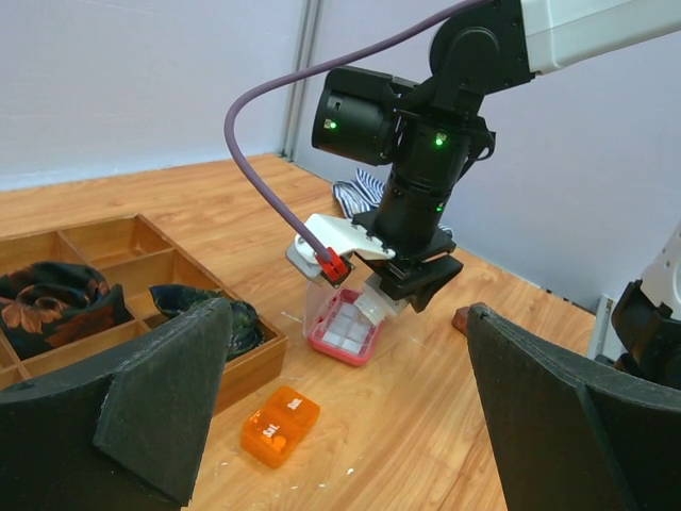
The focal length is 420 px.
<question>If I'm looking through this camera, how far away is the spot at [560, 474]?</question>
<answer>8.1 cm</answer>
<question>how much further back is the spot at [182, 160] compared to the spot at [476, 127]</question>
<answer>45.7 cm</answer>
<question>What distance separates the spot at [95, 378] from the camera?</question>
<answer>7.8 cm</answer>
